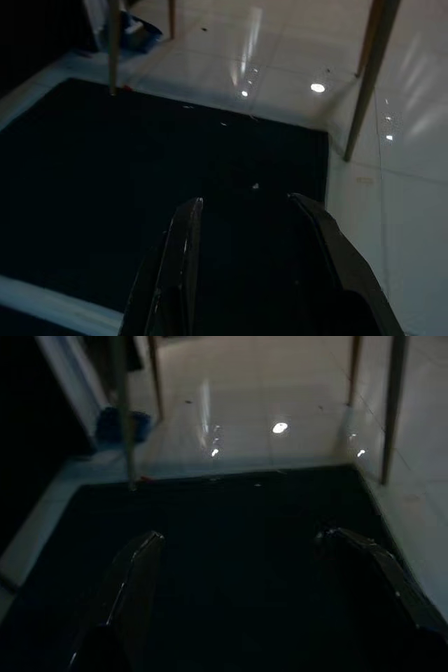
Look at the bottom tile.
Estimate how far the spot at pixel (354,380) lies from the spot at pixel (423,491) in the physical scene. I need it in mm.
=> 721
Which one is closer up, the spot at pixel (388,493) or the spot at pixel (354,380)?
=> spot at pixel (388,493)
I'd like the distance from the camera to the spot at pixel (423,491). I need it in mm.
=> 1109
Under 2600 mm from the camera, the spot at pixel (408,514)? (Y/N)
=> Y
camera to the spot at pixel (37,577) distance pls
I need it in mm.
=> 1021
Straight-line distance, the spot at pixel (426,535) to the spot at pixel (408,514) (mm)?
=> 99
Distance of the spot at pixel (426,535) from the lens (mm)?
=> 976
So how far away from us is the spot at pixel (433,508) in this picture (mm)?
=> 1053
